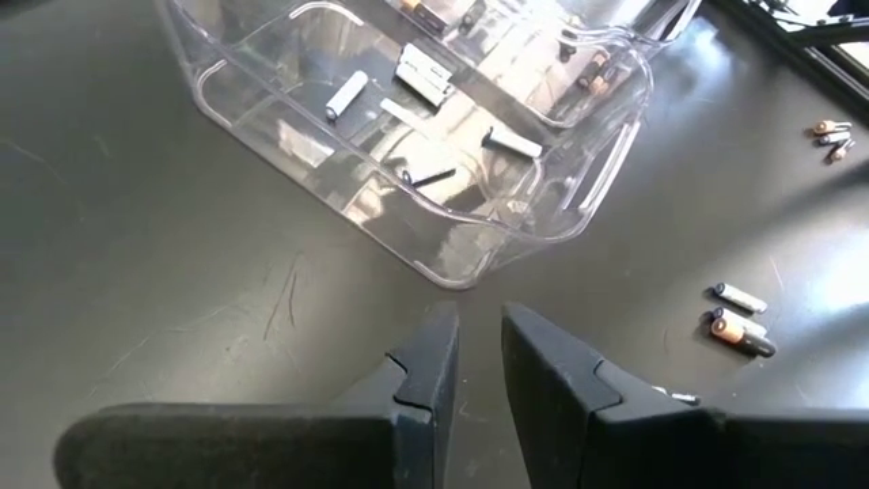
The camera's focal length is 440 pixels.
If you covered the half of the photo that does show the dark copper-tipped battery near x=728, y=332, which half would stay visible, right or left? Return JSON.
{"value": "left"}

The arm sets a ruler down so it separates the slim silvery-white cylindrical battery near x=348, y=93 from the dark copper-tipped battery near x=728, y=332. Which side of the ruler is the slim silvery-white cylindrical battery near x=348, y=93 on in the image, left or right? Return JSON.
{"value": "left"}

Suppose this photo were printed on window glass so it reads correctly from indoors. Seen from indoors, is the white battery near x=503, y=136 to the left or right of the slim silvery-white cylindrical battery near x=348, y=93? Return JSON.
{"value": "right"}

